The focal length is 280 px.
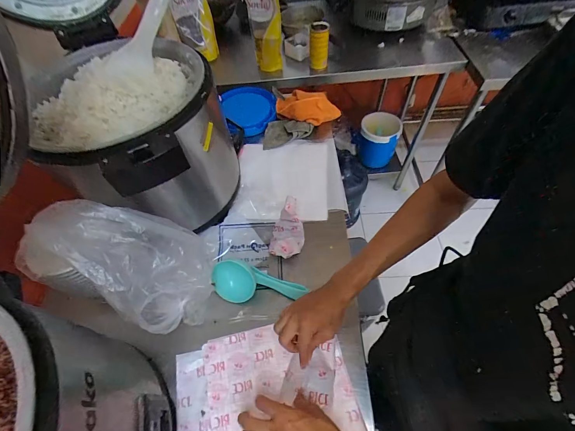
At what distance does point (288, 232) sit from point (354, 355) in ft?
0.931

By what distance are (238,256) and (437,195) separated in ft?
1.424

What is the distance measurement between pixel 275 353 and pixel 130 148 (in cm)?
44.0

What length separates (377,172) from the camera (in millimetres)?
1676

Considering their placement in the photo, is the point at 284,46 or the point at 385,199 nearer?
the point at 284,46

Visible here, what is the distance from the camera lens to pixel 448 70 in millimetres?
1166

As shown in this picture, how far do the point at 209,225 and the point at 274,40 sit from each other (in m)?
0.719

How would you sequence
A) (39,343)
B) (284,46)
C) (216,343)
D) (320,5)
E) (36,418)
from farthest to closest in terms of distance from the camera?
(320,5), (284,46), (216,343), (39,343), (36,418)

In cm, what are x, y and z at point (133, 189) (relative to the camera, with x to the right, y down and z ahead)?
(-25.4, -4.3, 47.1)

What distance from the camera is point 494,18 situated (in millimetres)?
1190

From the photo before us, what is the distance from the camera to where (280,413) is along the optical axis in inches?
15.95

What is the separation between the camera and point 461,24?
1.220 m

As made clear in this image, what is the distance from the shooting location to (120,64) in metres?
0.495

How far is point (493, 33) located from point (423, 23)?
0.960 feet

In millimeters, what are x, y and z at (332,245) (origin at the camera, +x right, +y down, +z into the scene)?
(106, 71, 669)

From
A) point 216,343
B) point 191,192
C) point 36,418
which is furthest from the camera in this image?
point 191,192

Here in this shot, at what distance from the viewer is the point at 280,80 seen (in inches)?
41.86

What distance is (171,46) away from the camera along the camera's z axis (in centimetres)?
59.8

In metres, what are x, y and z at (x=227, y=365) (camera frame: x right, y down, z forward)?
(-0.113, 0.283, 0.538)

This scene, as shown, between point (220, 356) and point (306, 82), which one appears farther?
point (306, 82)

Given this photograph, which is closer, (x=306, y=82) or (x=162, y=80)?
(x=162, y=80)

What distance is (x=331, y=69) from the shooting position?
3.884 ft

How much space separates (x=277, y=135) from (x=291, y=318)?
1.920 feet
